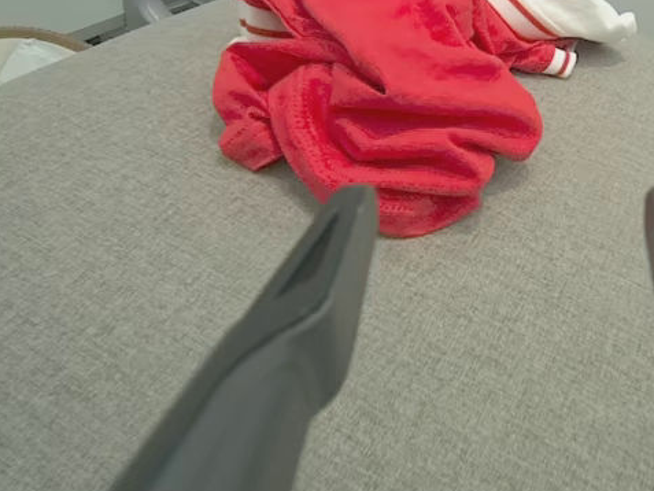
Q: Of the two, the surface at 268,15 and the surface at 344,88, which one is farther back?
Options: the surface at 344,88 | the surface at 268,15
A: the surface at 268,15
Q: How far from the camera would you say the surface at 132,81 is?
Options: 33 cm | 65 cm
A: 33 cm
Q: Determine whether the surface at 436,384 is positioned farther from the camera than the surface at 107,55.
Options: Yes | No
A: No
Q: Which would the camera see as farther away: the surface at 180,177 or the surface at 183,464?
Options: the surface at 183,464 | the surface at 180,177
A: the surface at 180,177
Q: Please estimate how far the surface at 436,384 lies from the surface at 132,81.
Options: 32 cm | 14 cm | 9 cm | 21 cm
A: 21 cm
